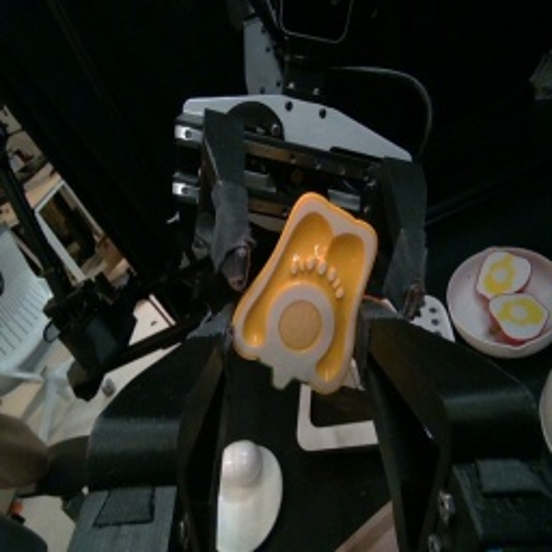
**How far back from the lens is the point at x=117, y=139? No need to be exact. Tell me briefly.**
Depth: 0.54 m.

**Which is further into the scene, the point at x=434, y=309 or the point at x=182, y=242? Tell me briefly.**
The point at x=182, y=242 is more distant.

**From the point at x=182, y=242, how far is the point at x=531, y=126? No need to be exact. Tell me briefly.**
Looks like 0.60 m.

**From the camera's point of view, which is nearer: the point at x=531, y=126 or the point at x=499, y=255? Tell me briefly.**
It looks like the point at x=499, y=255 is nearer.

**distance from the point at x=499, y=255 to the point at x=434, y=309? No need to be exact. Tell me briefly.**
Around 0.08 m.

